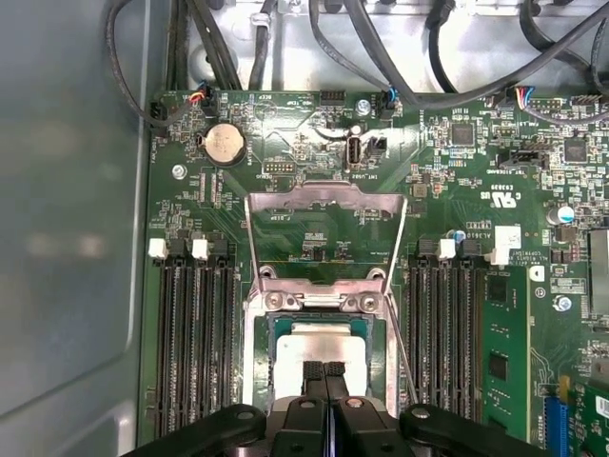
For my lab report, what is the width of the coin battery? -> Roughly 0.9 in.
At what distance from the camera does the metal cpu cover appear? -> Roughly 7.5 in.
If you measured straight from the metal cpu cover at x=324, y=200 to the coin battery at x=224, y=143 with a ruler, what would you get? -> Roughly 2.3 in.
